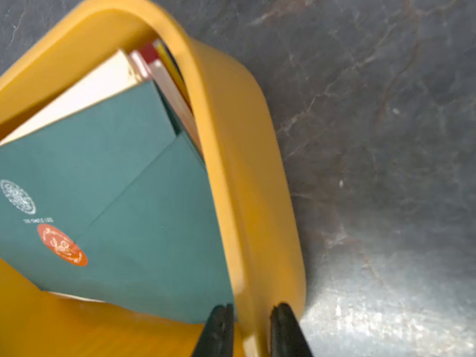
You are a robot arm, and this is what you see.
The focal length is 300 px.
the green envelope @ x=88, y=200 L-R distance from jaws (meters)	0.08 left
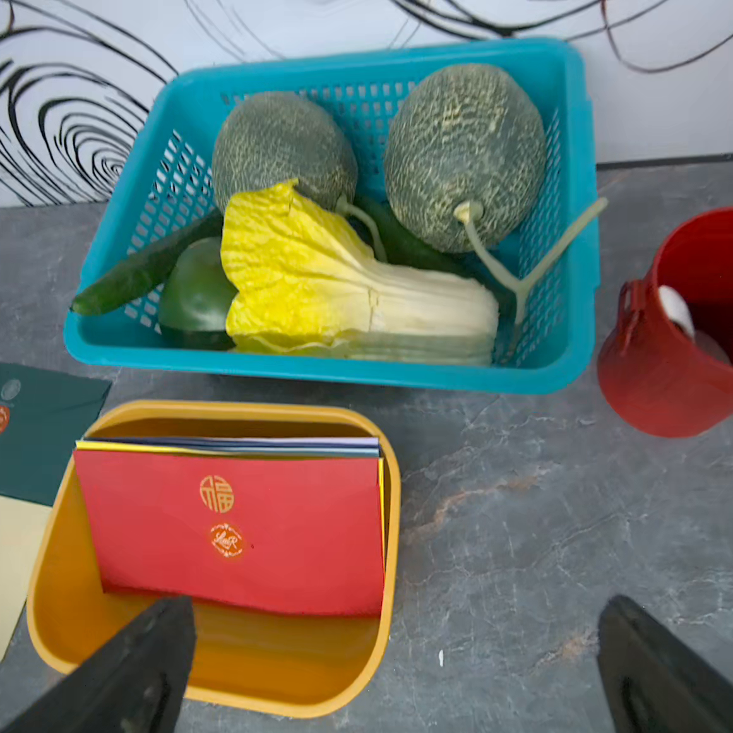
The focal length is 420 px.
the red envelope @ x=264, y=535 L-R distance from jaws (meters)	0.09 left
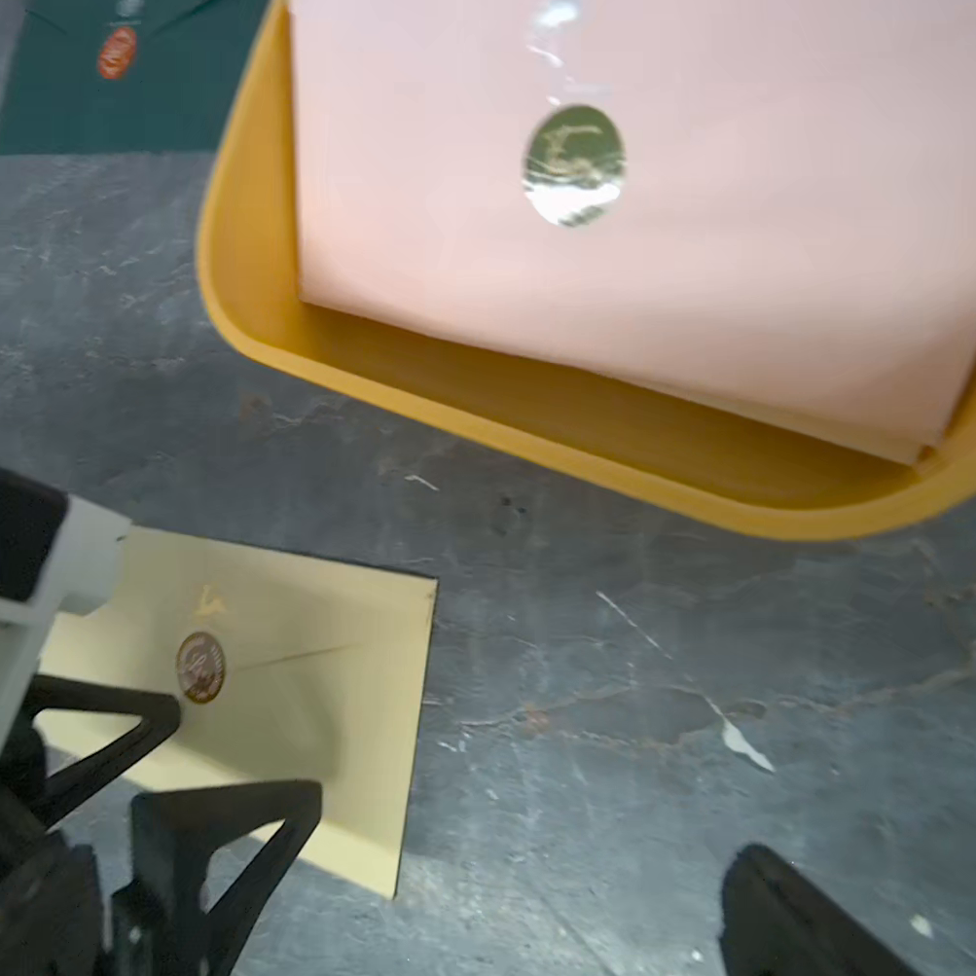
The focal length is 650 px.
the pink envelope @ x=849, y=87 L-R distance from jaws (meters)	0.10 right
